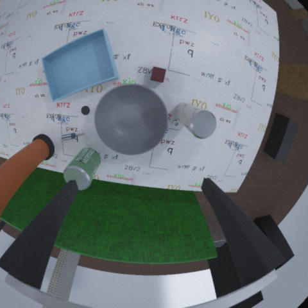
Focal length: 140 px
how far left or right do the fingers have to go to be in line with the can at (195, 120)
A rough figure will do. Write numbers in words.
Four inches to the right.

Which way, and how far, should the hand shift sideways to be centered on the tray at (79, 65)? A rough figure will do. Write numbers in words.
Six inches to the left.

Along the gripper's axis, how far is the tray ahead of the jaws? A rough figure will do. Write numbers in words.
Eleven inches.

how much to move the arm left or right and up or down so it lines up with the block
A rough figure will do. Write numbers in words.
Two inches to the right / four inches up.

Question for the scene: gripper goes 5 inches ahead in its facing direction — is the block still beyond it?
Yep.

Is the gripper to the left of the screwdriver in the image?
Nope.

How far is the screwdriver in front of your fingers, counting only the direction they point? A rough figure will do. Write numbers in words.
Ten inches.

